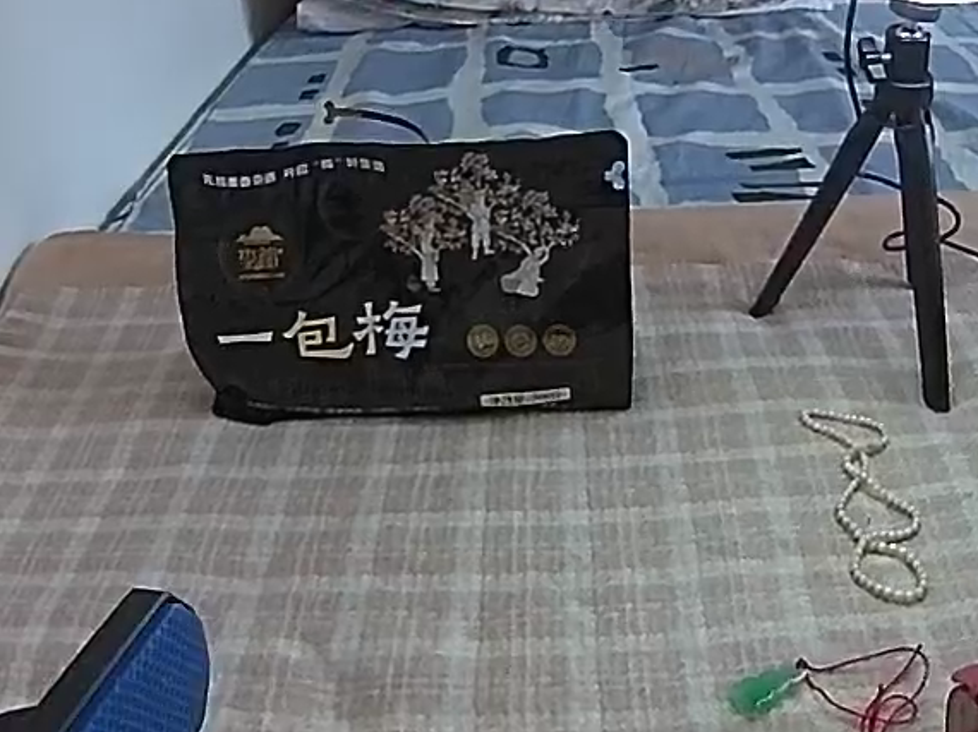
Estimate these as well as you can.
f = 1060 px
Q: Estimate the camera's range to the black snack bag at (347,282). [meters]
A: Approx. 0.525 m.
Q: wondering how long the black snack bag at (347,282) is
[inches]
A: Approx. 9.2 in.
